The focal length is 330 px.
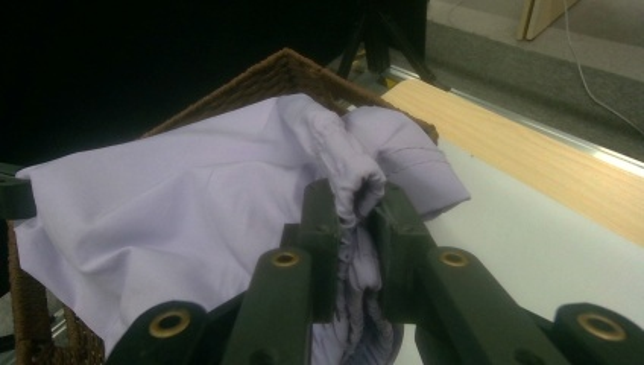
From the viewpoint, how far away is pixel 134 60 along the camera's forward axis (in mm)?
948

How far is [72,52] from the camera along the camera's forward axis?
845 mm

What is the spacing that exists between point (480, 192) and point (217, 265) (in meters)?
0.340

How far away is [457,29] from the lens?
171.2 centimetres

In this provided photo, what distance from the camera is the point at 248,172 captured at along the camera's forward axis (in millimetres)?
158

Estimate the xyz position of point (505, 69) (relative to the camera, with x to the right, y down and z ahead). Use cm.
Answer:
(81.7, -50.4, 146.1)

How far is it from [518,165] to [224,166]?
1.265 ft

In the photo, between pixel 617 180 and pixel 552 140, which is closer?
pixel 617 180

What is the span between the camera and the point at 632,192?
359 mm

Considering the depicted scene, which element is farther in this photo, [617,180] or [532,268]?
[617,180]

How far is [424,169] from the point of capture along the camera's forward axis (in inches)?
4.76

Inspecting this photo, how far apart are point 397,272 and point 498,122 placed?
18.20 inches

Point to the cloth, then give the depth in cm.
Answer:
(228, 198), 14.6 cm

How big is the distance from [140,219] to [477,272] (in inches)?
5.73

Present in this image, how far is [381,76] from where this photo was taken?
159.4 centimetres

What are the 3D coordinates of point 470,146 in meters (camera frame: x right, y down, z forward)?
(0.202, -0.048, 0.448)

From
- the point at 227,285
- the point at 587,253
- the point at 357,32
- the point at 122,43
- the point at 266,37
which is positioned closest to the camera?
the point at 227,285

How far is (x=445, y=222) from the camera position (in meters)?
0.369
